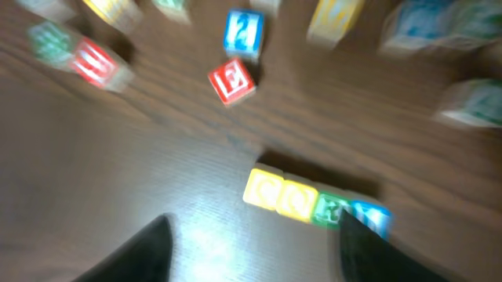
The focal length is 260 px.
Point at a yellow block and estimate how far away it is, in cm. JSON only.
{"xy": [299, 194], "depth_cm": 21.4}
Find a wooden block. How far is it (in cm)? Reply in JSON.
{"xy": [337, 12], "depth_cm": 19.9}
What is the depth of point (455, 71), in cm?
22.1
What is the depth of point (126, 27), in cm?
24.9
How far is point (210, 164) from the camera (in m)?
0.253
